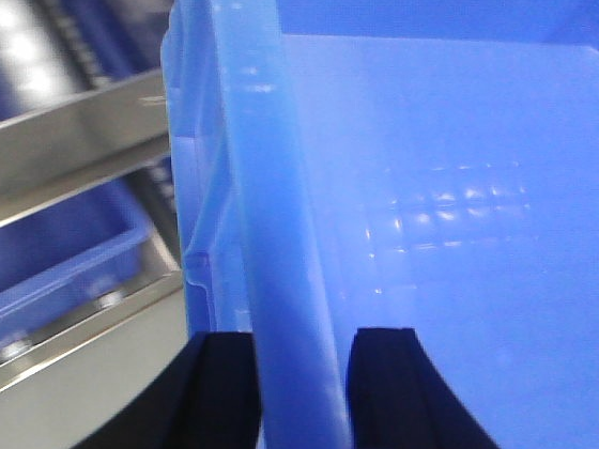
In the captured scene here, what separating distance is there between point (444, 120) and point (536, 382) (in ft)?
0.515

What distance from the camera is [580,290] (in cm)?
30.9

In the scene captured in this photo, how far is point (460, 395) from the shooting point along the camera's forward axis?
0.291 meters

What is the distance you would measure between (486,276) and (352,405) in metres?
0.215

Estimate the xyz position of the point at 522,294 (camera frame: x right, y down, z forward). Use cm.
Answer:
(12.2, 3.8, 29.2)

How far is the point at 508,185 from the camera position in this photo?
1.052 feet

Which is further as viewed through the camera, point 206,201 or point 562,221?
point 562,221

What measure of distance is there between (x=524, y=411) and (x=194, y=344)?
234 mm

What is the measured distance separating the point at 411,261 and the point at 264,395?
20.5cm

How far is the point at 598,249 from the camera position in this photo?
0.327m

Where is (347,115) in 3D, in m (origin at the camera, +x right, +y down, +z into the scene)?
(0.027, -0.063, 0.303)

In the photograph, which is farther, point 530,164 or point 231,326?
point 530,164

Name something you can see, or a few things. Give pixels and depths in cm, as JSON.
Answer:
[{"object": "blue bin", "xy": [447, 249], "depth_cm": 29.5}]

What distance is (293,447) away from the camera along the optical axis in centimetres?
8.9

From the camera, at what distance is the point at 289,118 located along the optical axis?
0.112 metres

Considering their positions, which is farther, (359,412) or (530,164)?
(530,164)

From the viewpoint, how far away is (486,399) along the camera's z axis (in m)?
0.270

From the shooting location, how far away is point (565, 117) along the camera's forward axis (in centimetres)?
35.1
